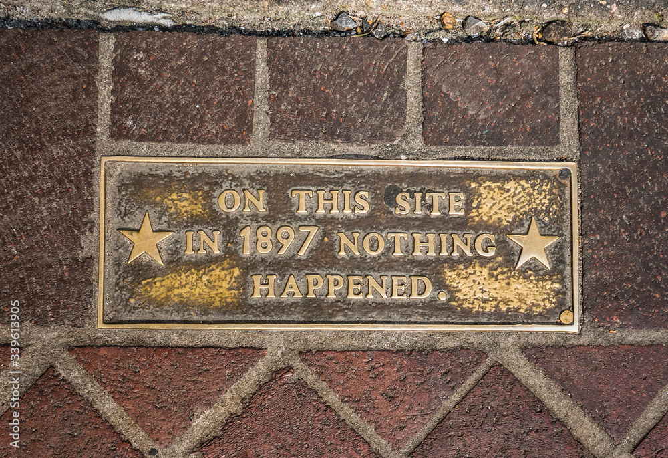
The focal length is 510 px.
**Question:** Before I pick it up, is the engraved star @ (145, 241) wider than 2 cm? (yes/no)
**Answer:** yes

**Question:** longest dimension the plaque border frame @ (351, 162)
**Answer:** around 31.2 cm

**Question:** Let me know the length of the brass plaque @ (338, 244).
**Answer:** around 30.9 cm

